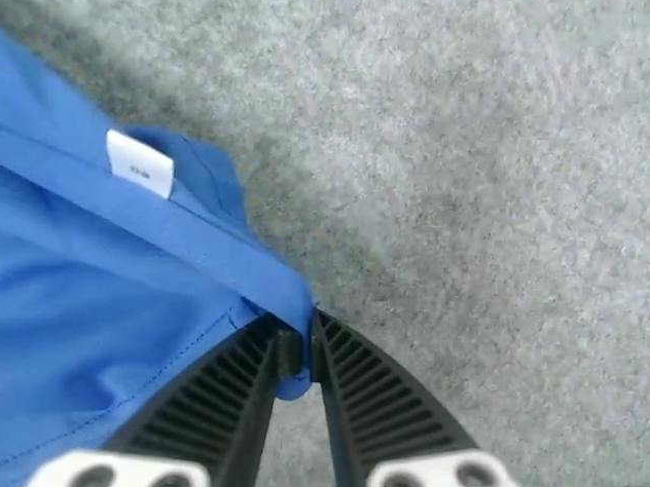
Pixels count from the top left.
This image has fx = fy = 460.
Pick the farther one: point (618, 345) or point (94, 235). Tell me briefly. Answer: Point (618, 345) is the farther one.
How far away does point (262, 343) sit from the point where this was shot? Tell me briefly. Answer: Roughly 11.9 cm from the viewpoint.
Estimate depth: point (352, 160). Tell me briefly. Answer: Its depth is about 18.7 cm.
Please report the distance between the lens and point (545, 217). Tell me briefly. Answer: Approximately 21.1 cm.
What's the distance from my viewpoint to point (600, 270)? Tell me briefly. Answer: Depth: 22.0 cm.
How much is the distance from point (545, 217) to point (600, 270)? Tell me briefly. Answer: 4.0 cm
Compute the depth of point (372, 256) in camera coordinates. Tell me briefly. Answer: It's roughly 18.9 cm from the lens.
